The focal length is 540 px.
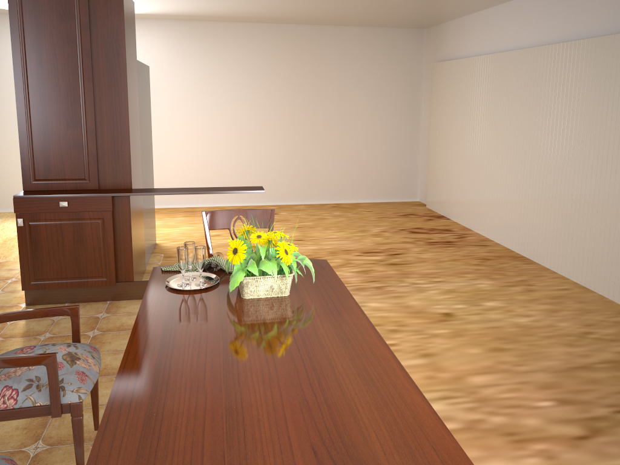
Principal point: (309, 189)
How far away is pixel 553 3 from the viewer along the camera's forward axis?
471 cm

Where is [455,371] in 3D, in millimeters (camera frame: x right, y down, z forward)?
(795, 993, 2923)

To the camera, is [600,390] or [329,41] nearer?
[600,390]

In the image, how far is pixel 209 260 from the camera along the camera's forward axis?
217 cm

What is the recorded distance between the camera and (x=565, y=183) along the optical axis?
450 cm

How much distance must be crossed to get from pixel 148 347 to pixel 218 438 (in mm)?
487

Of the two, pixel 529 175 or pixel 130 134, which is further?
pixel 529 175

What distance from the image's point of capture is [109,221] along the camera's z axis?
146 inches

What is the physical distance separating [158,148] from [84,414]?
16.4 ft

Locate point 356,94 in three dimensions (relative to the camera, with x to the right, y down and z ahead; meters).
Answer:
(0.65, -1.33, 7.48)

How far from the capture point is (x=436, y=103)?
23.1 ft

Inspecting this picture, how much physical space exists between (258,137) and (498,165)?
10.6ft

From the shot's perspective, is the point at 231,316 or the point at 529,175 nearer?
the point at 231,316

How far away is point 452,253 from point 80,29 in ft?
12.3

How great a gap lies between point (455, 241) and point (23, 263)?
3995mm

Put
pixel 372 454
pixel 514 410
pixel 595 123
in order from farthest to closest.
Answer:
pixel 595 123 → pixel 514 410 → pixel 372 454

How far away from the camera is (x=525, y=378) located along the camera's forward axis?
2.85 m

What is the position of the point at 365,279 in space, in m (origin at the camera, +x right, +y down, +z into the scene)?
(0.46, 0.74, 4.41)

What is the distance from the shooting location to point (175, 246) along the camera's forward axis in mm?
5349

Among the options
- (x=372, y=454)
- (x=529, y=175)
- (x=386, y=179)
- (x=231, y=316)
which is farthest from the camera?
(x=386, y=179)

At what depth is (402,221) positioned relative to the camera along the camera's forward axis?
6.54 m

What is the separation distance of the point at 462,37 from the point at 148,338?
5.84 meters

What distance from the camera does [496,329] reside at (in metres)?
3.46
